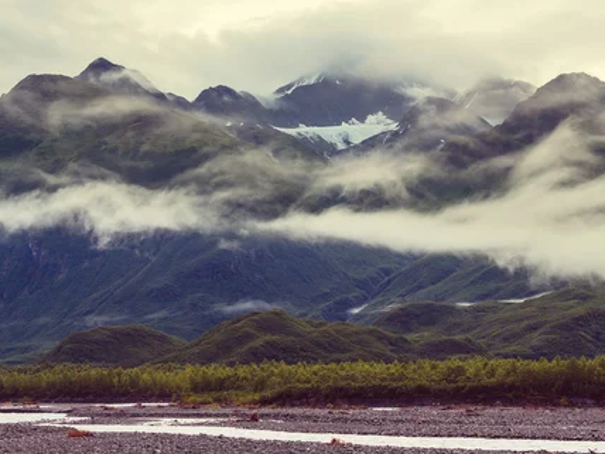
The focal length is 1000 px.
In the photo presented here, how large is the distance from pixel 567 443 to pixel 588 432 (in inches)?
282

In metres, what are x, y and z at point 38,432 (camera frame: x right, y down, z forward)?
(-20.64, 16.05, 78.92)

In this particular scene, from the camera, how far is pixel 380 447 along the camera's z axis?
2278 inches

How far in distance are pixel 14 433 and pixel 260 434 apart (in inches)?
801

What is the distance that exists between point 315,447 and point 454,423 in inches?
863

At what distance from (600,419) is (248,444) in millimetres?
31928

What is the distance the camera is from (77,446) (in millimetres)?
59208

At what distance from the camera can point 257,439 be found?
6710 cm

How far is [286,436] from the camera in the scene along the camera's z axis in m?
70.6

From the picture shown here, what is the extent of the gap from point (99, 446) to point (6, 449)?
581 centimetres

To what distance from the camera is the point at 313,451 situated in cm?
5542

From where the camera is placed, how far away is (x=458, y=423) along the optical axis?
253 feet

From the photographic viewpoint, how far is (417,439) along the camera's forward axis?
65.8 meters

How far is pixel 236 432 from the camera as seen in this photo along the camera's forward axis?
7620 cm

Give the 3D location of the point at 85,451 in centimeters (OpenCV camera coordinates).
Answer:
(-1195, 1239, 5550)

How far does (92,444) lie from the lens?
197 feet

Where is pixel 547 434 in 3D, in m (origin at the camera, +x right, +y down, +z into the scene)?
(15.96, 13.52, 65.08)
